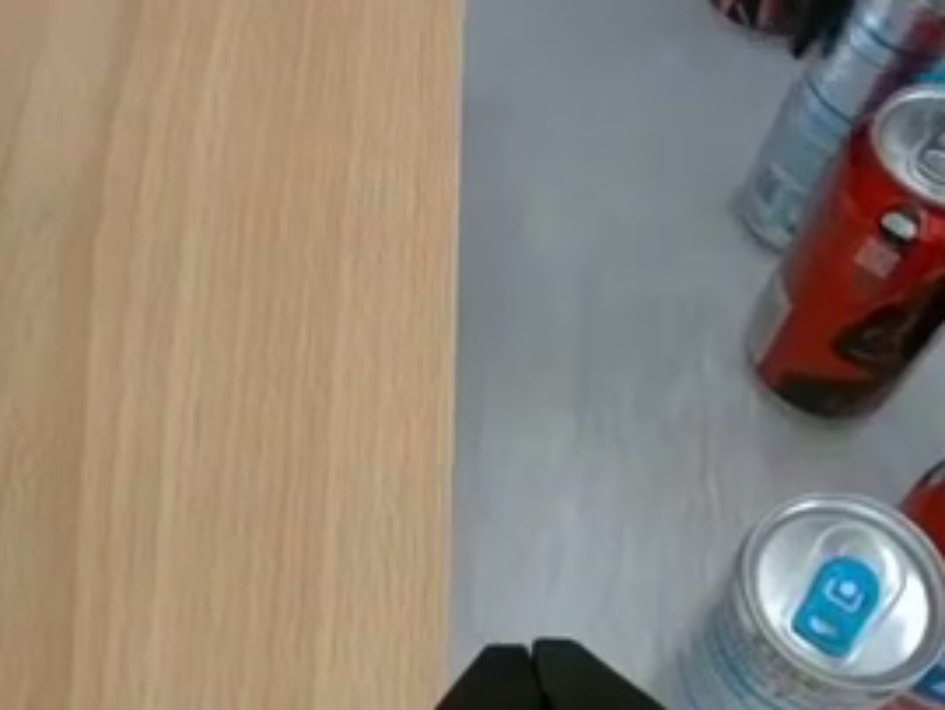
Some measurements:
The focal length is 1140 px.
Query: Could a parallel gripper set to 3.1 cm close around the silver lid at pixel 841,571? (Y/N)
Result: N.
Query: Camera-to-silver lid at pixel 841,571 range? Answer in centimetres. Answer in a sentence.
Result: The distance between the lens and the silver lid at pixel 841,571 is 27 cm.
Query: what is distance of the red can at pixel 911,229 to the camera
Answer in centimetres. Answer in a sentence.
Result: In this image, the depth of the red can at pixel 911,229 is roughly 36 cm.
